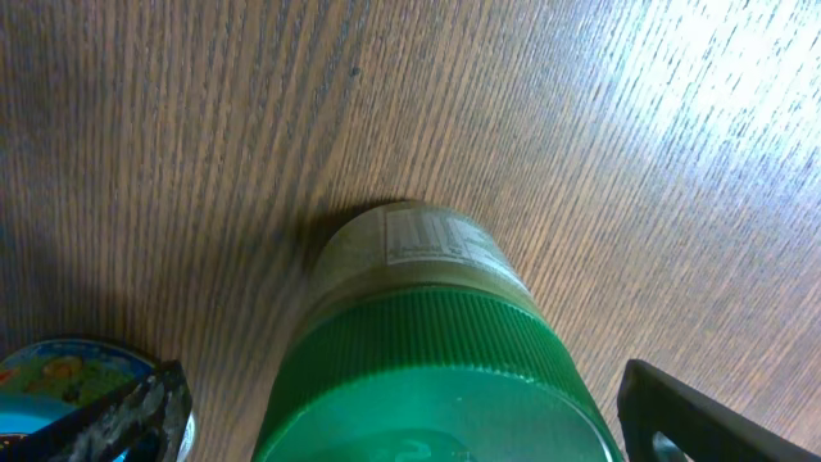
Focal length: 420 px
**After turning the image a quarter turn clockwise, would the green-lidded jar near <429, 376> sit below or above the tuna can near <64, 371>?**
below

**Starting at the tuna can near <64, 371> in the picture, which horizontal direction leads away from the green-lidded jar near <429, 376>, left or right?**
left

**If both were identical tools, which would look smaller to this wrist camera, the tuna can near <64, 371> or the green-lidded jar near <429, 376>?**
the tuna can

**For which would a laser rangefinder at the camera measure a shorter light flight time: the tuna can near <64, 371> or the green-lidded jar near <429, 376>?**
the green-lidded jar

